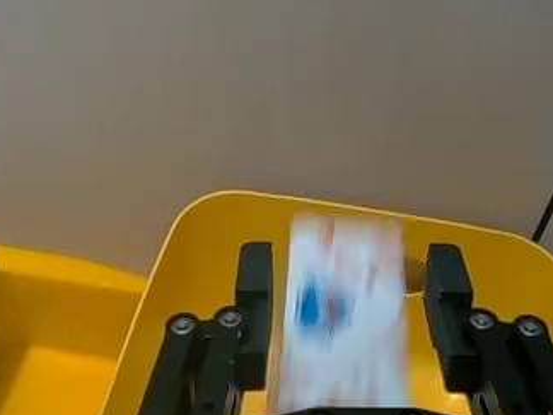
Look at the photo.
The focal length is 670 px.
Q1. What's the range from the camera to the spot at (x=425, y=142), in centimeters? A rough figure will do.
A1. About 32 cm from the camera.

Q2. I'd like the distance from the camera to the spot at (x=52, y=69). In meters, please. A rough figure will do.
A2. 0.33 m.

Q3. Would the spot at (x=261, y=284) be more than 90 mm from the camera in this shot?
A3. Yes

